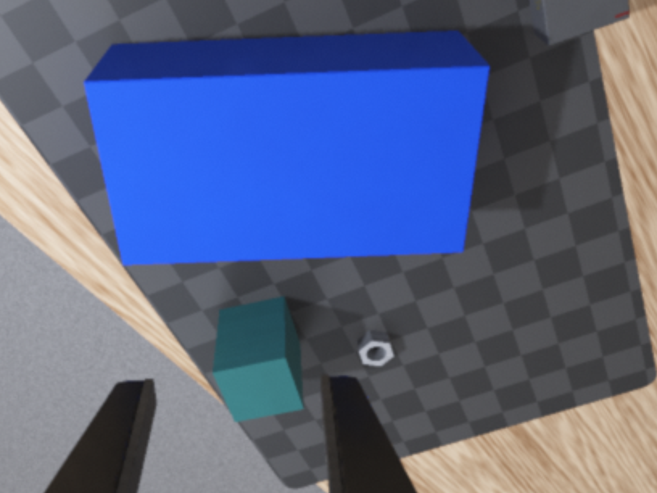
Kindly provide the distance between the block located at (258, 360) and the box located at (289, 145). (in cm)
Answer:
Going straight from the block located at (258, 360) to the box located at (289, 145) covers 16.9 centimeters.
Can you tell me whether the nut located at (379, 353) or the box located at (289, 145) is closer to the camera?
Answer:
In the depth comparison of the nut located at (379, 353) and the box located at (289, 145), the closer one is the box.
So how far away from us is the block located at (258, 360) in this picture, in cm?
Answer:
From the viewpoint of this photo, the block located at (258, 360) is 44.4 centimeters away.
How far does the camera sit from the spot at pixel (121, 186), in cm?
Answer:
Looking through the camera, the spot at pixel (121, 186) is about 35.4 centimeters away.
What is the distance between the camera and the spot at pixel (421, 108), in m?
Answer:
The estimated depth of the spot at pixel (421, 108) from the camera is 0.342 meters.
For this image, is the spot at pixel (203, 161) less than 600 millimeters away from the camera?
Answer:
Yes.
